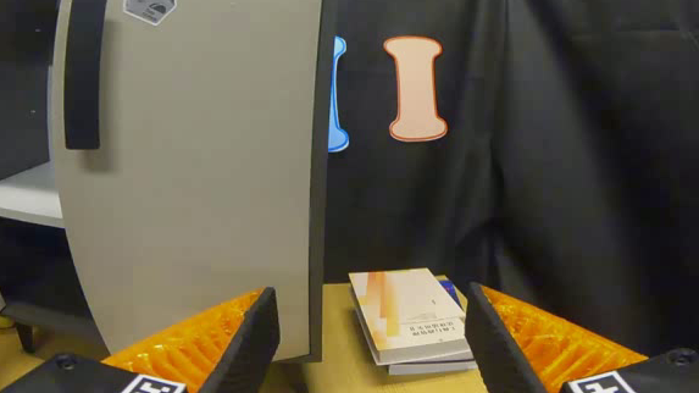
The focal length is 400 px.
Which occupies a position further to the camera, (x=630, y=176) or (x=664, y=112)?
(x=630, y=176)

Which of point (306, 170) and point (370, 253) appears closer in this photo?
point (306, 170)

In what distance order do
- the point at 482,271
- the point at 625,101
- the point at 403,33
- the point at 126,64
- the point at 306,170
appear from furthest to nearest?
the point at 482,271 → the point at 403,33 → the point at 625,101 → the point at 306,170 → the point at 126,64

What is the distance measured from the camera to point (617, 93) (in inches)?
27.68

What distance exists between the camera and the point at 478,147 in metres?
1.084

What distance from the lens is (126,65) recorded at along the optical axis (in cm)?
30.9

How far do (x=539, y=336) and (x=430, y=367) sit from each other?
2.021 ft

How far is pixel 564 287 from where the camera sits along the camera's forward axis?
904 mm

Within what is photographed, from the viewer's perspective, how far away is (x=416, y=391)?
1.926 ft

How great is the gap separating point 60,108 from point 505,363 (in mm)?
416

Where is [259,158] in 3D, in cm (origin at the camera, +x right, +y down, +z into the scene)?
(-9.3, -4.3, 38.7)

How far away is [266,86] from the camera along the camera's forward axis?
0.360 metres

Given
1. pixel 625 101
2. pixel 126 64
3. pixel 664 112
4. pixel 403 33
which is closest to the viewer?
pixel 126 64

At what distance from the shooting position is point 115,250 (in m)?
0.373

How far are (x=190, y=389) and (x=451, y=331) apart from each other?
1.972 ft

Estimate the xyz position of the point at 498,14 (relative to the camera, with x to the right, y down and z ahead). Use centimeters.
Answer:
(47.0, -62.9, 101.0)

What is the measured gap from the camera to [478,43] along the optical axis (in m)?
1.021

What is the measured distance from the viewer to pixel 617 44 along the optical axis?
2.186 ft

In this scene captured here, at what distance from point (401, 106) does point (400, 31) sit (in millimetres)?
239

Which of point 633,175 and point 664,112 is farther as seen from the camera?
point 633,175

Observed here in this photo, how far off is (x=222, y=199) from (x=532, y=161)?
2.828ft

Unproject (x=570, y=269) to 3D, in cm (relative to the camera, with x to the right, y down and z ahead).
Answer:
(56.9, 24.2, 88.4)
